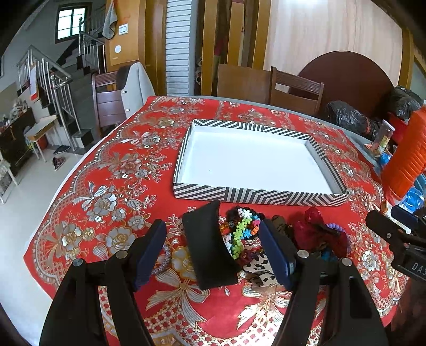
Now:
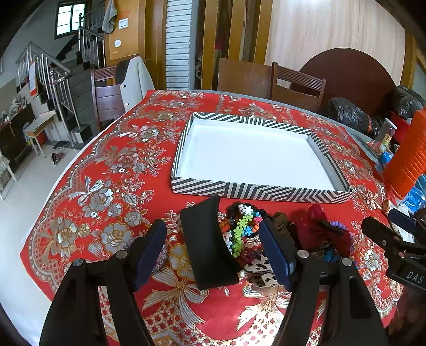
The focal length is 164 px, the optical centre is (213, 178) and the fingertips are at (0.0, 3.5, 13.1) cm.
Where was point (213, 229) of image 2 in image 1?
[213, 232]
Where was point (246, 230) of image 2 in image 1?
[245, 233]
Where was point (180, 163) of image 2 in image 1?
[181, 169]
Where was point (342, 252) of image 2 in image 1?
[339, 253]
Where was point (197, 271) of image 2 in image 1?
[198, 272]
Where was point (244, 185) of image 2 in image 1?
[243, 190]
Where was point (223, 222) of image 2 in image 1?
[223, 225]
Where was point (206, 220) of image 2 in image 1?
[206, 223]
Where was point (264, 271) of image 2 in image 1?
[262, 271]
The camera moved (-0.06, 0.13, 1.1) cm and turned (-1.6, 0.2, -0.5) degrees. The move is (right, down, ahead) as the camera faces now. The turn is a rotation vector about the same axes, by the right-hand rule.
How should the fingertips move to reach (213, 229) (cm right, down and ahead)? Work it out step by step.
Match in image 1: (213, 232)
Lens distortion: small
Corrected for the turn = (213, 232) rotated by (1.6, -0.2, 0.5) degrees = (212, 227)
Parallax in y = 227 - 229 = -2 px, too small to triangulate
Depth by eye: about 17.2 cm
Right of the camera: about 0.0 cm
Down from the camera: about 5.5 cm
Offset = (right, down, depth) - fingertips = (0.0, 5.5, 17.2) - (0.0, 3.5, 13.1) = (0.0, 2.0, 4.1) cm
Between the fingers? no
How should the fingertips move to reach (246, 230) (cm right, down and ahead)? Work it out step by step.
Match in image 1: (245, 233)
Lens distortion: small
Corrected for the turn = (245, 233) rotated by (1.6, -0.2, 0.5) degrees = (244, 228)
Parallax in x = 244 - 246 = -2 px, too small to triangulate
Depth by eye: about 19.8 cm
Right of the camera: about 4.2 cm
Down from the camera: about 6.6 cm
Offset = (right, down, depth) - fingertips = (4.2, 6.6, 19.8) - (0.0, 3.5, 13.1) = (4.2, 3.1, 6.7) cm
Between the fingers? no
